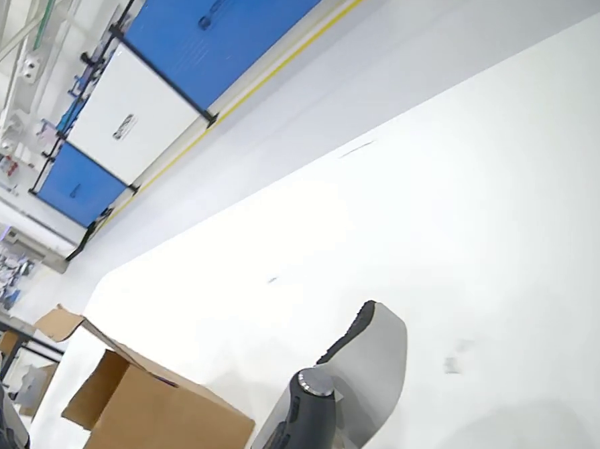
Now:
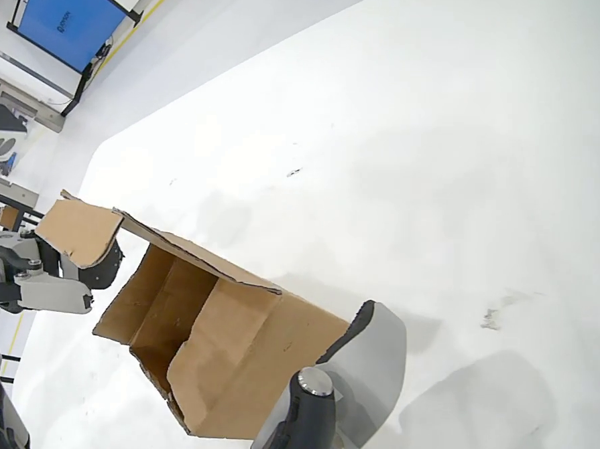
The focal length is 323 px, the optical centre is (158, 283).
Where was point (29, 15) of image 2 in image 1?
[47, 184]
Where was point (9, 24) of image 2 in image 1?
[30, 190]
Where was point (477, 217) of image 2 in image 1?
[417, 292]
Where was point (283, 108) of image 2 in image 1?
[260, 237]
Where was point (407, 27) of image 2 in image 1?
[341, 178]
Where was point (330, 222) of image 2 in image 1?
[308, 313]
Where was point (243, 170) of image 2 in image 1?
[232, 284]
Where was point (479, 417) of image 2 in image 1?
out of view
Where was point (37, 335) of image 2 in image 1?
out of view
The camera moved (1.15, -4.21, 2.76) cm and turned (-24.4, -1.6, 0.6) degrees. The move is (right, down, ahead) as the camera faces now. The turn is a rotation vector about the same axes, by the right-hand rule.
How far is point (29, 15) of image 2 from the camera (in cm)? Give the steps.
Same point in image 1: (47, 184)
Lens distortion: too large to triangulate
Depth by eye ≈ 299.8 cm
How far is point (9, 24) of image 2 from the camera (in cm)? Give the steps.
Same point in image 1: (30, 190)
Lens distortion: too large to triangulate
Depth by eye ≈ 323.4 cm
